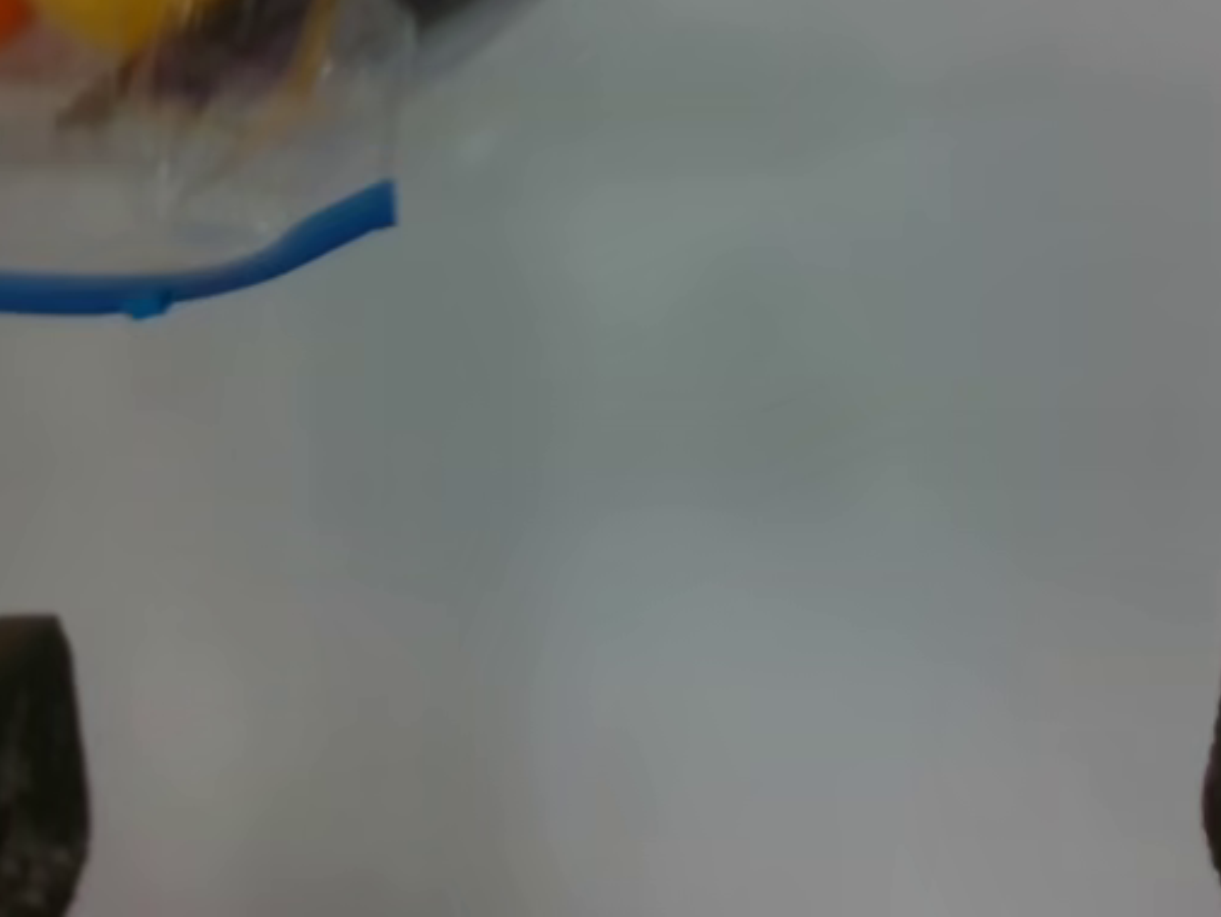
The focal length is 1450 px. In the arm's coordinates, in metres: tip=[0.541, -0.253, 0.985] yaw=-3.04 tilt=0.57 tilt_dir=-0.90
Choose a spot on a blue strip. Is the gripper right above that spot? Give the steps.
Blue strip: pixel (143, 295)
Going straight down, the gripper lands at: (946, 550)
Offset right in the picture: about -0.232 m
Offset up in the picture: about 0.073 m
Picture right, in the arm's axes = (cos(yaw), sin(yaw)) = (cos(-3.04), sin(-3.04)) = (-0.995, -0.101)
Picture up, in the arm's axes = (-sin(yaw), cos(yaw)) = (0.101, -0.995)
Move = offset right * picture right + offset up * picture up = -0.232 * (-0.995, -0.101) + 0.073 * (0.101, -0.995) = (0.238, -0.049) m
Goal = tip + move = (0.541, -0.253) + (0.238, -0.049) = (0.779, -0.302) m
Distance to move = sqrt(0.238^2 + (-0.049)^2) = 0.243 m
Lined up (within 0.02 m)? 0.243 >= 0.02, so no
